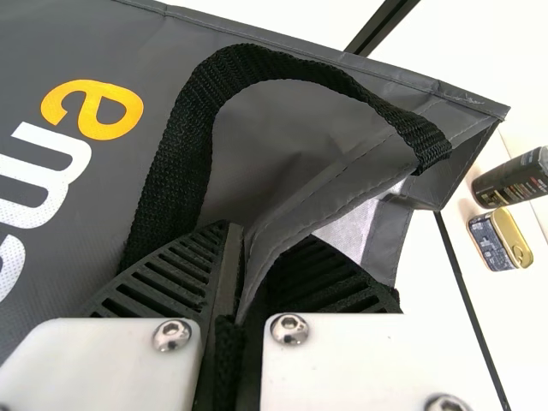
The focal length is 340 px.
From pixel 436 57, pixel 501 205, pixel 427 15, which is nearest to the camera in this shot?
pixel 427 15

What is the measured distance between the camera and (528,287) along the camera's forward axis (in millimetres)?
571

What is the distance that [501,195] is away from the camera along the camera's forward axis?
1.796ft

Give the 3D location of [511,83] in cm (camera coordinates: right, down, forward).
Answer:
(41.4, -20.4, 57.6)

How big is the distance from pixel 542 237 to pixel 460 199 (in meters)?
0.23

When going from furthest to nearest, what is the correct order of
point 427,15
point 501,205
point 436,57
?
point 501,205 > point 436,57 > point 427,15

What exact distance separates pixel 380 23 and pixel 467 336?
435 mm

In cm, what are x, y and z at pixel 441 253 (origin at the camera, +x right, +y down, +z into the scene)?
(25.3, 8.1, 50.3)

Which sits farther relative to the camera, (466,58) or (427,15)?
(466,58)

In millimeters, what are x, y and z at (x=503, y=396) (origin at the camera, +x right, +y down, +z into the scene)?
(318, 273, 460)

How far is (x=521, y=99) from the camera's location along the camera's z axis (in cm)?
64.7

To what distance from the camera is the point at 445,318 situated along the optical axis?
0.46 meters

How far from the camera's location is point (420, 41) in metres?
0.43

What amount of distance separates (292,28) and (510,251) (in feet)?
1.51

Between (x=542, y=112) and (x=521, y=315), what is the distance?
40.2cm

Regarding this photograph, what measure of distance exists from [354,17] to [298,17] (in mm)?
65

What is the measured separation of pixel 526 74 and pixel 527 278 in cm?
35.0

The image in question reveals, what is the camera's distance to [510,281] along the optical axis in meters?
0.56

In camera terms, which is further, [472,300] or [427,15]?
[472,300]

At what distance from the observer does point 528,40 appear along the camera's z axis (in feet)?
1.54

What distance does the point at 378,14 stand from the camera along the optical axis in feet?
1.22

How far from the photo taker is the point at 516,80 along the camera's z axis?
1.871ft

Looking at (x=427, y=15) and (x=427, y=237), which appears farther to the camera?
(x=427, y=237)
